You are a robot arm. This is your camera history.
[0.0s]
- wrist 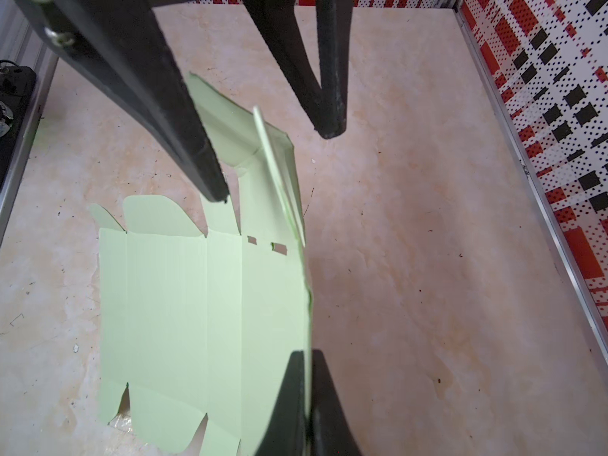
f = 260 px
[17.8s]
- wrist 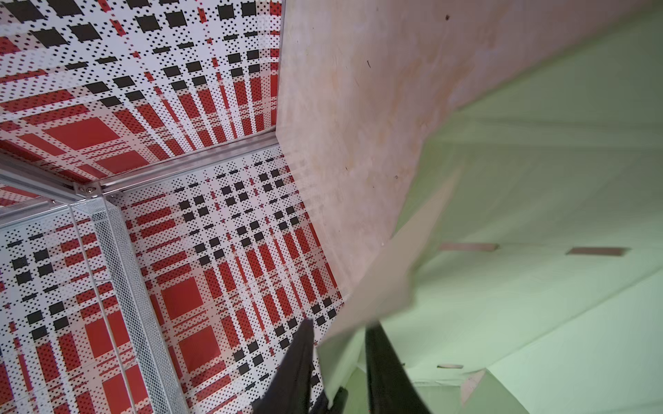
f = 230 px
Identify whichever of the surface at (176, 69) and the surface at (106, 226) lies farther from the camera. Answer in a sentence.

Between the surface at (176, 69) and the surface at (106, 226), the one lying at greater depth is the surface at (106, 226).

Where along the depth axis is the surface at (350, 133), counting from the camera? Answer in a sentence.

From the viewpoint of this photo, the surface at (350, 133) is 269 mm away.

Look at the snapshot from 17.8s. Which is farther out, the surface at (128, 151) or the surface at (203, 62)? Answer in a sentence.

Looking at the surface at (128, 151) and the surface at (203, 62), the one further back is the surface at (128, 151).

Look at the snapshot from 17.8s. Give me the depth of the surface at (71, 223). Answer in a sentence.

The z-distance from the camera to the surface at (71, 223) is 516 mm.

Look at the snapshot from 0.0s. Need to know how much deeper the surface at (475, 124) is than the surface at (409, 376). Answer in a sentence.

The surface at (475, 124) sits deeper in the scene than the surface at (409, 376), by 125 mm.

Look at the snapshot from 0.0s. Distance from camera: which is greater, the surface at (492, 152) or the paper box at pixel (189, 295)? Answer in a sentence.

Ranking the surface at (492, 152) and the paper box at pixel (189, 295) by depth, the farther comes out as the surface at (492, 152).

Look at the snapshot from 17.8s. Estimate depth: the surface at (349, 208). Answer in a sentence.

Looking through the camera, the surface at (349, 208) is about 348 mm away.

